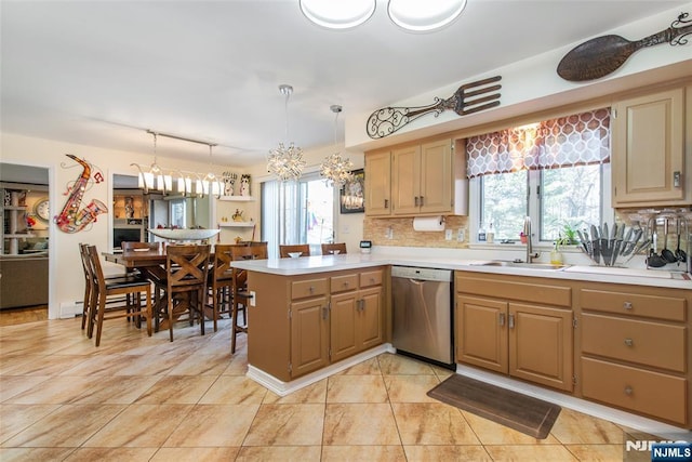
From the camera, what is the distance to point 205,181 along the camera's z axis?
183 inches

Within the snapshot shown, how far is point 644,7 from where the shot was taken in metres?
1.85

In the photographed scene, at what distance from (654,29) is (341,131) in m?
2.88

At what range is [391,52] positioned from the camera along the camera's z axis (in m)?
2.31

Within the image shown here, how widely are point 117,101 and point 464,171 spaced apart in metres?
3.42

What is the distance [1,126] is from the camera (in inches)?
151

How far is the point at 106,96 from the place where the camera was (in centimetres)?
300

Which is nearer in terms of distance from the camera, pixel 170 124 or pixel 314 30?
pixel 314 30

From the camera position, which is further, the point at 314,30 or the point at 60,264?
the point at 60,264

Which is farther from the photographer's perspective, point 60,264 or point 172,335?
point 60,264

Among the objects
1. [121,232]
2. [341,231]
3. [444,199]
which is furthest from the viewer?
[121,232]

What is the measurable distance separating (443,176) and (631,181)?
54.5 inches

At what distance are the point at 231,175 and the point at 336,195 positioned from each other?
2559 mm

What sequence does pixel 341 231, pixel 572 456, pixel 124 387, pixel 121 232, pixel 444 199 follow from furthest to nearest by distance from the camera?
pixel 121 232 → pixel 341 231 → pixel 444 199 → pixel 124 387 → pixel 572 456

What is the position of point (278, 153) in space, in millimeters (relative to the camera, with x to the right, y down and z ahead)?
(-625, -720, 3006)

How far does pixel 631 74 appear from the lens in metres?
1.98

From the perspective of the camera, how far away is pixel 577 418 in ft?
6.69

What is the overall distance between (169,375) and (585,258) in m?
3.46

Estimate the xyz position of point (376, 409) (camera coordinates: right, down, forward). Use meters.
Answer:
(0.20, 1.17, 2.14)

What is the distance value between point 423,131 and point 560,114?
1090mm

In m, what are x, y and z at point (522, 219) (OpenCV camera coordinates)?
(1.62, -0.11, 2.99)

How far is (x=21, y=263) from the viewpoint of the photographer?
502cm

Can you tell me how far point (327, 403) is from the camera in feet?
7.29
